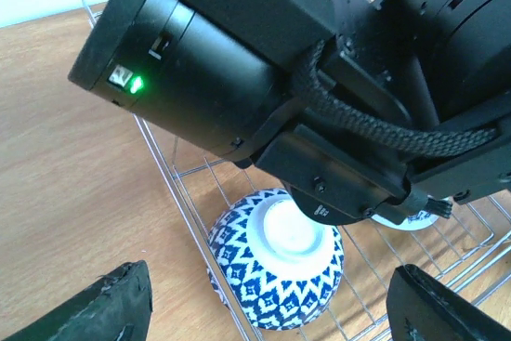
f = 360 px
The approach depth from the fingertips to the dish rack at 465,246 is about 24.0 centimeters.
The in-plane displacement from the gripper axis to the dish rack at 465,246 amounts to 20.9 centimeters right and 18.7 centimeters down.
